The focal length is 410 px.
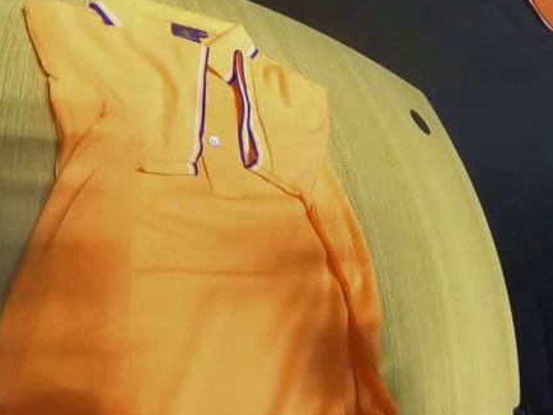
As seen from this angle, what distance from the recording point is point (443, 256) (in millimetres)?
506

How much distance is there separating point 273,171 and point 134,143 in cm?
12.4

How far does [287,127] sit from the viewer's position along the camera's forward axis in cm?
40.0

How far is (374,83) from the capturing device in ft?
2.218

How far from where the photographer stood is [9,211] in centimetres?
19.3

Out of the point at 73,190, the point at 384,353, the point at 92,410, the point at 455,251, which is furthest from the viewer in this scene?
the point at 455,251

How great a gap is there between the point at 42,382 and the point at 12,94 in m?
0.224

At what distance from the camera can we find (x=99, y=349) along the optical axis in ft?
0.594

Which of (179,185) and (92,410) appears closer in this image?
(92,410)

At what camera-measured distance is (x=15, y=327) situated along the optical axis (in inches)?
6.31

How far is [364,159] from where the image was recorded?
48.3 cm

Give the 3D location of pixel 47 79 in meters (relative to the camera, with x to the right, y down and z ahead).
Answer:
(-0.160, -0.120, 0.262)

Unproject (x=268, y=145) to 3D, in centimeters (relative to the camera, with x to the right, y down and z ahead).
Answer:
(-0.4, -6.2, 36.3)

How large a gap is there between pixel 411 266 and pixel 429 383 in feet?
0.461

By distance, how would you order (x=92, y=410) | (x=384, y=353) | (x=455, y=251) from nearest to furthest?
(x=92, y=410), (x=384, y=353), (x=455, y=251)

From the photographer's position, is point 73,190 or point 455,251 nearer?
point 73,190

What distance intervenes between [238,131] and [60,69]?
0.518 ft

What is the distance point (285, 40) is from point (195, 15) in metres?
0.156

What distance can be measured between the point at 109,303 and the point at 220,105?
23.2 centimetres

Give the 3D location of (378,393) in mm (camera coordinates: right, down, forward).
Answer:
(94, 160, 293)

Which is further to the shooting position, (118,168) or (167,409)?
(118,168)

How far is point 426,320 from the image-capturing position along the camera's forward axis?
1.346ft

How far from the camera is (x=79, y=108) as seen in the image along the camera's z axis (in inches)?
10.15
